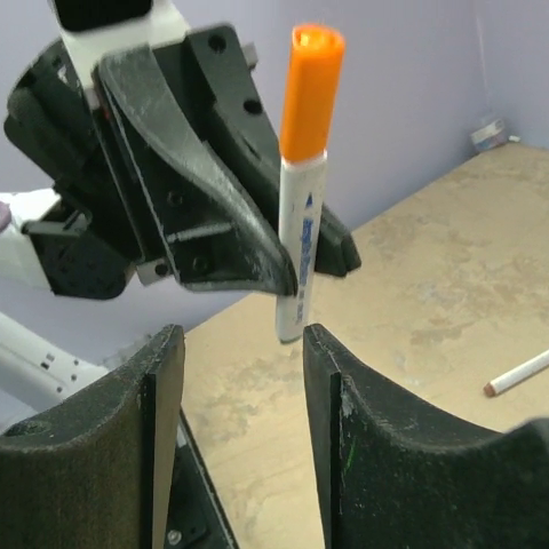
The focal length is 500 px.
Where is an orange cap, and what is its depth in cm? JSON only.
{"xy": [311, 80], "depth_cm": 10.8}
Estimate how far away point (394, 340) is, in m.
0.61
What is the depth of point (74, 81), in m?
0.26
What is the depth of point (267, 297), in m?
0.79
